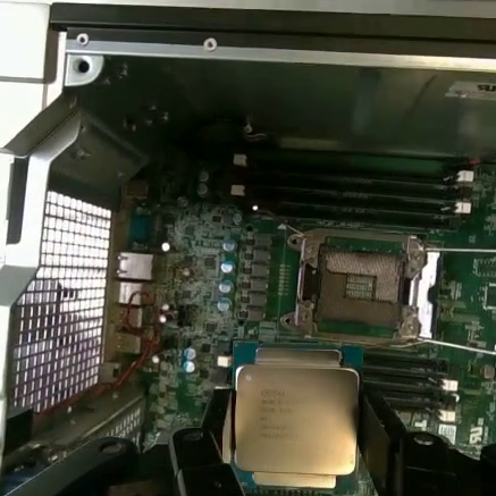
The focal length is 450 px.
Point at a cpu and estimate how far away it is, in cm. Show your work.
Pixel: (296, 419)
Endpoints: (289, 488), (294, 345)
Size in the image = √((294 - 289)² + (488 - 345)²) = 143 px
Physical size ≈ 4.5 cm
Distance = focal length × physical size / size in the image = 450 × 4.5 / 143 = 14.2 cm
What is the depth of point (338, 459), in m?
0.140
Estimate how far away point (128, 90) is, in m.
0.212
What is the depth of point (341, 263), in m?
0.309
